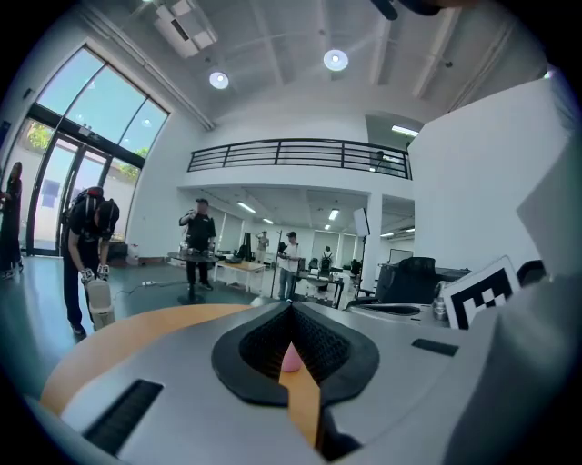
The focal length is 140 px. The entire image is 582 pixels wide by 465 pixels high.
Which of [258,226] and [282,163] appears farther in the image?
[258,226]

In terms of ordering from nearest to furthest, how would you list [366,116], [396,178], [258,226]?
[396,178], [366,116], [258,226]

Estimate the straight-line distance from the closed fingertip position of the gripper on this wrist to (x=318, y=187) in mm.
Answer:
2532

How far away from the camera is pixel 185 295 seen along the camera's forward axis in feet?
5.627

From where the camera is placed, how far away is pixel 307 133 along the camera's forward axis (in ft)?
8.962

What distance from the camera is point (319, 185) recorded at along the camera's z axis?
2363mm

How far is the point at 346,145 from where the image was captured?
2.498 m

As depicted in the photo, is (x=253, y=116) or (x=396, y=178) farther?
(x=253, y=116)

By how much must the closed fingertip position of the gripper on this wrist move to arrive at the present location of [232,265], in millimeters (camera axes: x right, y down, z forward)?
(-1289, 618, 2717)

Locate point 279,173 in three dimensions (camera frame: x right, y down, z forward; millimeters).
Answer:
(-224, -1207, 2529)

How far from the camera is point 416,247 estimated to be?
6.230ft

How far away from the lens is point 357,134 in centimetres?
251.9

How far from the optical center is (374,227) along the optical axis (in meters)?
2.117

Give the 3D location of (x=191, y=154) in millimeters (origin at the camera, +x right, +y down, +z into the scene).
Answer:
(-2961, -2390, 3215)

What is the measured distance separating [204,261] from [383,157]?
147.30 inches

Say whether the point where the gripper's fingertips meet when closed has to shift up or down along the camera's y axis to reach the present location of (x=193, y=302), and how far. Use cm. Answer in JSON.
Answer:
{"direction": "down", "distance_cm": 89.2}

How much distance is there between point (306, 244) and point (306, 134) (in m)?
4.832

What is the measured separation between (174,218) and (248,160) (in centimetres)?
262.9

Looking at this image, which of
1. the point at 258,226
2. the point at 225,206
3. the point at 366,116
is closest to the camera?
the point at 366,116

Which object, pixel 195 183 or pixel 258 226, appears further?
pixel 258 226

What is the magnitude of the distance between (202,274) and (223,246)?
149.25 inches

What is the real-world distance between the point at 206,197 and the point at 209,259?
11.029 feet

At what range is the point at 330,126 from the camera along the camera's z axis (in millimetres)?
2644

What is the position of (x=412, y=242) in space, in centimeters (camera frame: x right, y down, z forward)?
(504.6, 29.5, 463.8)

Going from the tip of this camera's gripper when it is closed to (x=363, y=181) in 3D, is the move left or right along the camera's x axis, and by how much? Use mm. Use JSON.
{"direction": "right", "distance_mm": 1285}

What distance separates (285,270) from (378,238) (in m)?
2.025

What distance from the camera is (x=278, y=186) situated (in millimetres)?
2617
